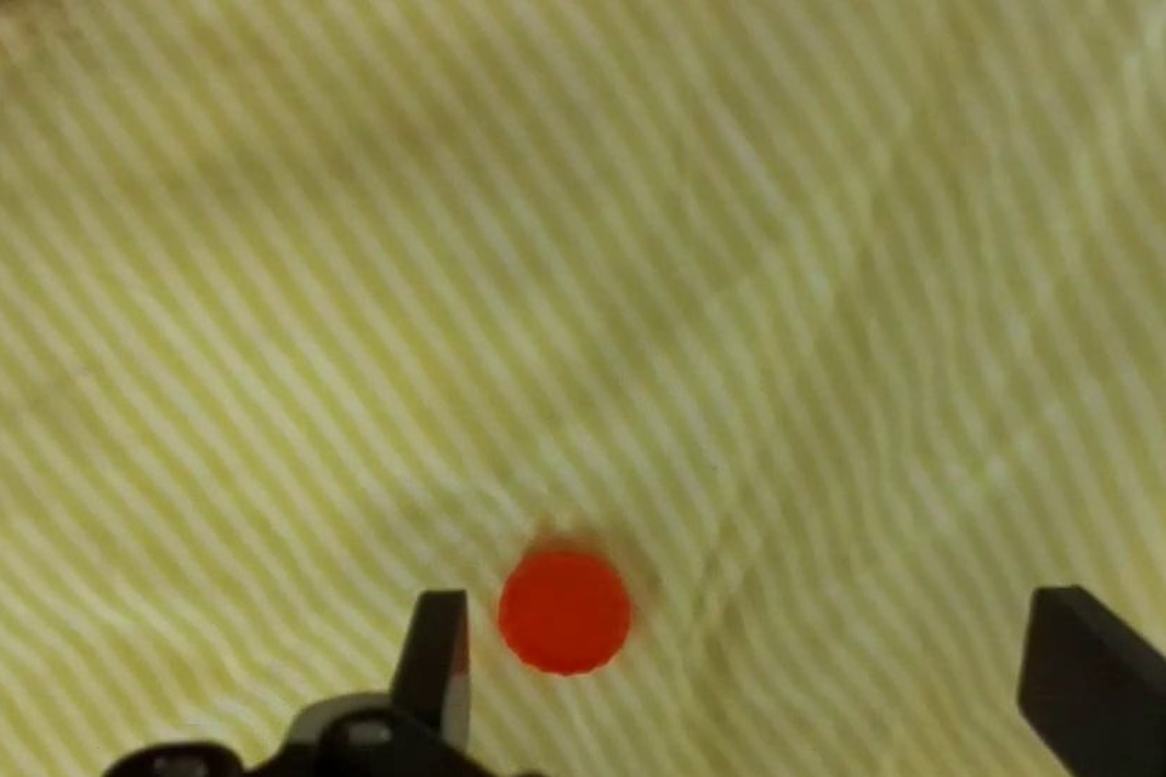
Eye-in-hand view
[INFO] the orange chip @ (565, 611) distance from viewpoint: 25.2 cm
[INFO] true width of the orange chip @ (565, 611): 3.4 cm
